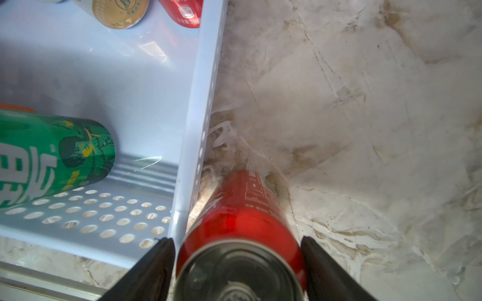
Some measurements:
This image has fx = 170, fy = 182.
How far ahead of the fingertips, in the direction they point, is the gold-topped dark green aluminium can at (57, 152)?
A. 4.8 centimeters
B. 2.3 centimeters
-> A. 4.8 centimeters
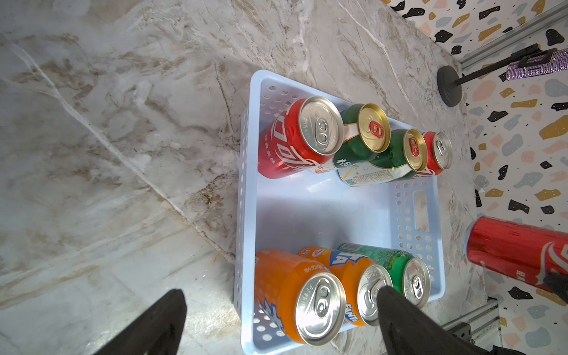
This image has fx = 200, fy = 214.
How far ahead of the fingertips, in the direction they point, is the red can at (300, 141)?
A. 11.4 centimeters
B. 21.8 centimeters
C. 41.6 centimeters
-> A. 11.4 centimeters
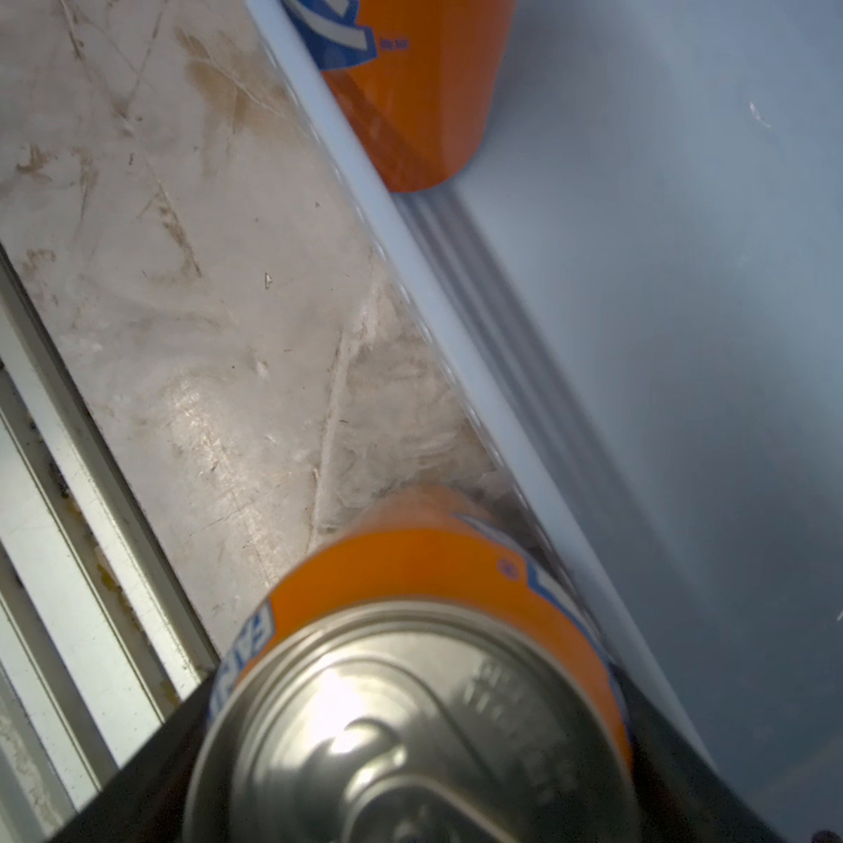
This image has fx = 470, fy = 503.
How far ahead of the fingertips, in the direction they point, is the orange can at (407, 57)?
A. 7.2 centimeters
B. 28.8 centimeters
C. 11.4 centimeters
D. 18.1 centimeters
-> A. 7.2 centimeters
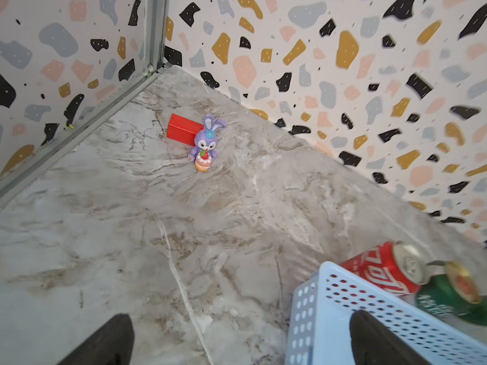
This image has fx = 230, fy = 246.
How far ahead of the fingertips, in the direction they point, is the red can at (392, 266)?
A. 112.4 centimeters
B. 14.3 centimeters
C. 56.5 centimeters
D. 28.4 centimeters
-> B. 14.3 centimeters
